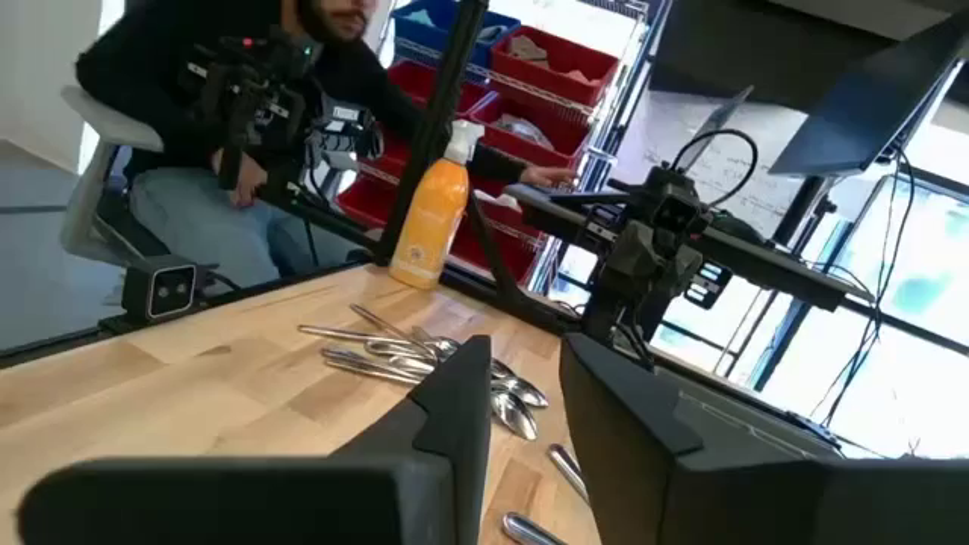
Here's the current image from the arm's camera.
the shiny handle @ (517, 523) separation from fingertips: 29 centimetres
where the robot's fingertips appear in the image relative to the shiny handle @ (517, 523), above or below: above
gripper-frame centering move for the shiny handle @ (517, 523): right by 1 centimetre, down by 23 centimetres
